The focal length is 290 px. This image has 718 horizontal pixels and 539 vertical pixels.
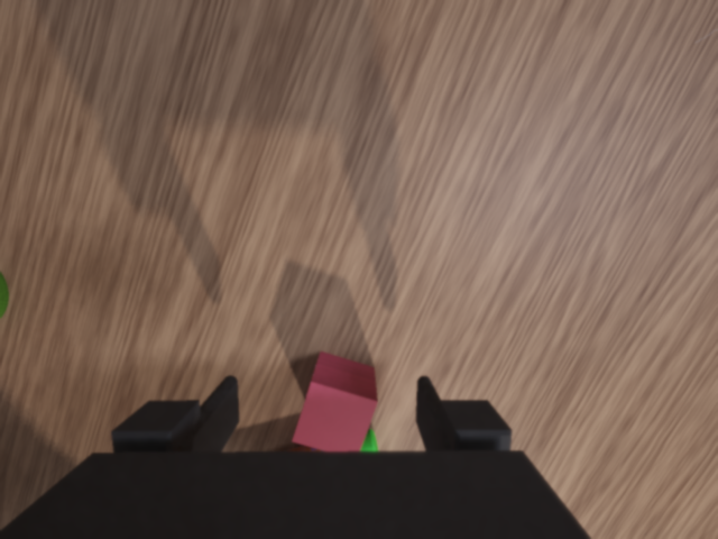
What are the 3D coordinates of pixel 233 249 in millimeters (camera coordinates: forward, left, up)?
(142, 61, 10)

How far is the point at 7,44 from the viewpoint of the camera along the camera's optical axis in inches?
5.02

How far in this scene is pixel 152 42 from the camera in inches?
5.01

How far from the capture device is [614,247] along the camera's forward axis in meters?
0.142

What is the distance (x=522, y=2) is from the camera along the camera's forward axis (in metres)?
0.125

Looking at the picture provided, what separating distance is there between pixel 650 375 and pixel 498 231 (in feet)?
0.373

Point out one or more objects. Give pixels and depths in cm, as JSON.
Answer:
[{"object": "cube", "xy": [338, 405], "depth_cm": 12.3}]

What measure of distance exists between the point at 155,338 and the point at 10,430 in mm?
100

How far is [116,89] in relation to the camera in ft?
0.428

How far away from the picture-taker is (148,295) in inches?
5.75

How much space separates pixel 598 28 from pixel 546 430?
0.639 ft

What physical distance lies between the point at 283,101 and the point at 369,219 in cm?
6.6

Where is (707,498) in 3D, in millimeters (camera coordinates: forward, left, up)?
(165, -198, -129)

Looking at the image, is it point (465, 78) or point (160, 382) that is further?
point (160, 382)

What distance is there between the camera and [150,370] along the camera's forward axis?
153 millimetres

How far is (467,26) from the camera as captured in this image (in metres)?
0.126

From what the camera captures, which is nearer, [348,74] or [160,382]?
[348,74]
